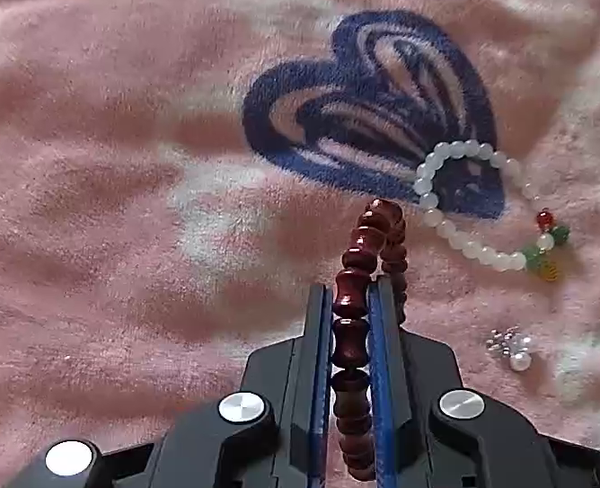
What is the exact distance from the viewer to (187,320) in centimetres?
21.4

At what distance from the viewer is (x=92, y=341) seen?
20.8 cm

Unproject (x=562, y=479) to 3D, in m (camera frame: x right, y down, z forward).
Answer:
(0.037, 0.035, 0.069)

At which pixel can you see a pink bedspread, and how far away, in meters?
[167,2], 0.261 meters

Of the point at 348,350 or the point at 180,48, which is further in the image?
the point at 180,48

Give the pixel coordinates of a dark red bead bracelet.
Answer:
(362, 316)

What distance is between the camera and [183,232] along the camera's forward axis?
0.225m

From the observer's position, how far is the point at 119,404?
0.201 metres

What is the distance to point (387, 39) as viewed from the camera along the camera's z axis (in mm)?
260

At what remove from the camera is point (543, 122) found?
25.5 cm

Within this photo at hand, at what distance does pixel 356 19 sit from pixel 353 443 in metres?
0.218

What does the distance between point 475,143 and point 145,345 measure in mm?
172

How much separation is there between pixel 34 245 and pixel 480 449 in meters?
0.203

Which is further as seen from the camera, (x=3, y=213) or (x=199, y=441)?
(x=3, y=213)

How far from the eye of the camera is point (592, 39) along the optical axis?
10.45 inches

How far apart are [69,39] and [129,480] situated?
0.786ft

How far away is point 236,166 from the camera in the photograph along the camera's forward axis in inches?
9.35

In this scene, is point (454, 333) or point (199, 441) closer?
point (199, 441)

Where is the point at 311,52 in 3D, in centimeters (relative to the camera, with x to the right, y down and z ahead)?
(0.5, -9.2, 25.5)
